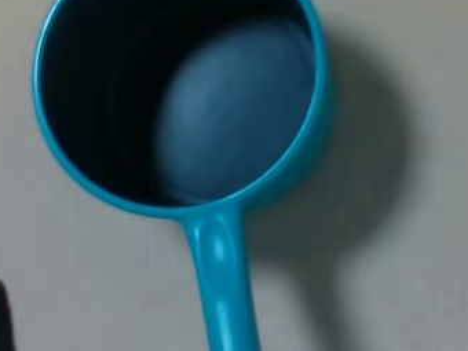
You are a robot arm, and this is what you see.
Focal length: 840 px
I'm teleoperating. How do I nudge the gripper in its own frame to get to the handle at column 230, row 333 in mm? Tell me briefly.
I'd say 26 millimetres to the left, 96 millimetres down and 124 millimetres forward.
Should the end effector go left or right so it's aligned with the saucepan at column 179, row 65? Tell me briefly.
Looks like left.
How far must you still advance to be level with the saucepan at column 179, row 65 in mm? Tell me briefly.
251 millimetres in the pointing direction.
